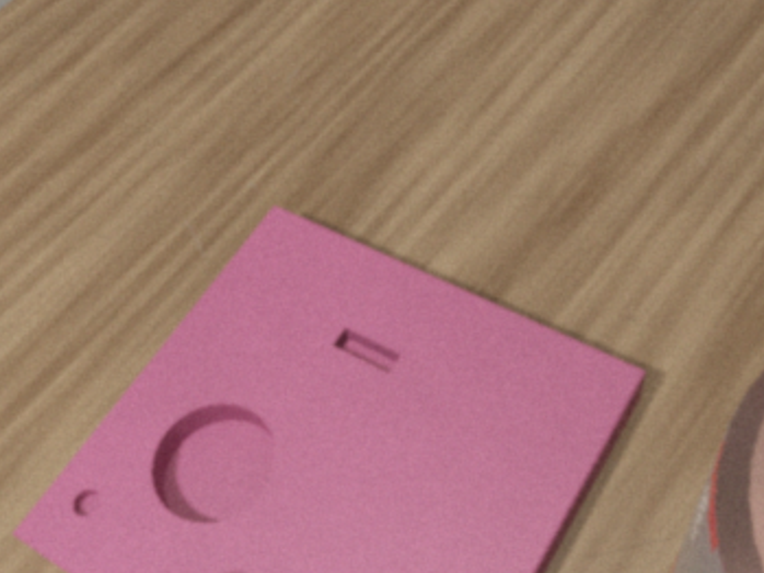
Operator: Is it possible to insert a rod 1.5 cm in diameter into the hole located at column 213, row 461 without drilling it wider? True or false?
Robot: true
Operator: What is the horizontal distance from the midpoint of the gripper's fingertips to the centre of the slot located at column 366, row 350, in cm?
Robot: approximately 9.3 cm
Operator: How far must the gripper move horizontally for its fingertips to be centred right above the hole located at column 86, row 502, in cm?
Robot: approximately 7.9 cm
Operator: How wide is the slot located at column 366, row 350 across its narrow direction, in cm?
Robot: approximately 0.6 cm
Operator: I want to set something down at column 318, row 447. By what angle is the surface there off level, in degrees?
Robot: approximately 0 deg
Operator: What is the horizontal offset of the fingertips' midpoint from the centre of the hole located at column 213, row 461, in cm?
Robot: approximately 6.8 cm
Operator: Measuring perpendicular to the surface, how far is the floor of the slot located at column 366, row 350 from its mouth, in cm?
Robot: approximately 0.6 cm
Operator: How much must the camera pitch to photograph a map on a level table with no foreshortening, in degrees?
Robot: approximately 34 deg
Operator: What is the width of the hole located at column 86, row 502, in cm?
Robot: approximately 0.7 cm
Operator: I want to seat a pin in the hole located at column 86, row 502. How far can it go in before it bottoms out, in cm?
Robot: approximately 0.4 cm
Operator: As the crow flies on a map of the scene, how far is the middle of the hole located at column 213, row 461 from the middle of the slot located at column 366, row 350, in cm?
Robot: approximately 4.9 cm
